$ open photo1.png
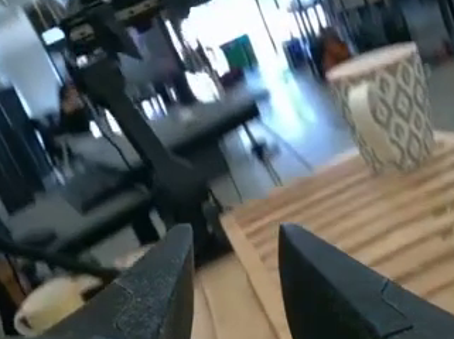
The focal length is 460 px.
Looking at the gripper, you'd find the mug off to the right in this shot.
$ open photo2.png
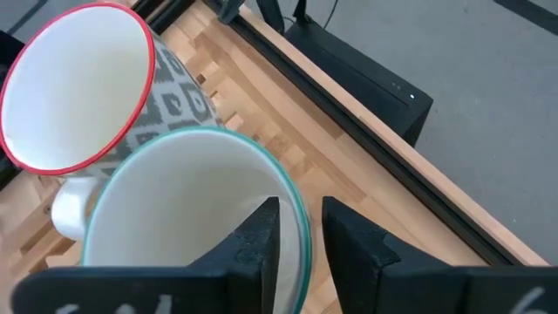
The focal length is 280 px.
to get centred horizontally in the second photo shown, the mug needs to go right.
